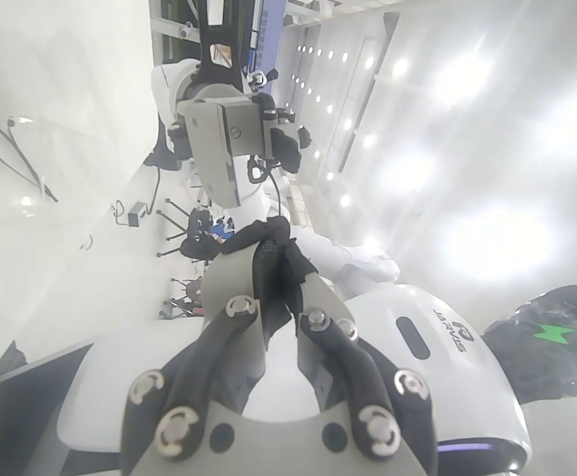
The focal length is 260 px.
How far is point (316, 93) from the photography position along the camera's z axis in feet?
21.268

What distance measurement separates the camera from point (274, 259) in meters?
0.129

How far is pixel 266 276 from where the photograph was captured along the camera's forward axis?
12.0 cm

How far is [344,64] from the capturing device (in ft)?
19.977

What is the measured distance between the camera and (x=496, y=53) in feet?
12.421

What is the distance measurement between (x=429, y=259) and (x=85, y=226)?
188.98 inches

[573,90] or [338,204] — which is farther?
[338,204]

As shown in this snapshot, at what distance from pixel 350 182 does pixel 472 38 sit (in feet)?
9.399

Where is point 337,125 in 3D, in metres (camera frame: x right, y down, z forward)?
(1.151, -2.627, 6.351)

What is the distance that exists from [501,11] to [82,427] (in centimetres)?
572.5

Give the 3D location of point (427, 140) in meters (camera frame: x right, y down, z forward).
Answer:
(2.331, -1.616, 4.514)

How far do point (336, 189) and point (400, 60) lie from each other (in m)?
2.602

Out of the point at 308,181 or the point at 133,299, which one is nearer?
the point at 133,299

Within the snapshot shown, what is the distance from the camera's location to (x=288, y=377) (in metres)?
0.337

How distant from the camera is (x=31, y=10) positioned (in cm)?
25.0

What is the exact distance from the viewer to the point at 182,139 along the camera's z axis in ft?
0.609

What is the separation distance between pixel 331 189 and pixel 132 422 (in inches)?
254.55

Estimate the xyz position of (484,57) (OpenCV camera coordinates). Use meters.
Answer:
(2.775, -2.542, 3.899)

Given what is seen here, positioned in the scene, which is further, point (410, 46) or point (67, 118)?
point (410, 46)

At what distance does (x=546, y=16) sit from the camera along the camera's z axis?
11.165 feet

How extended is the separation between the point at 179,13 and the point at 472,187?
13.508ft

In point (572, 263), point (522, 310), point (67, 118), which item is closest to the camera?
point (67, 118)

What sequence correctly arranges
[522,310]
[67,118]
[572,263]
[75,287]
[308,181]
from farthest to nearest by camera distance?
[308,181], [572,263], [75,287], [522,310], [67,118]
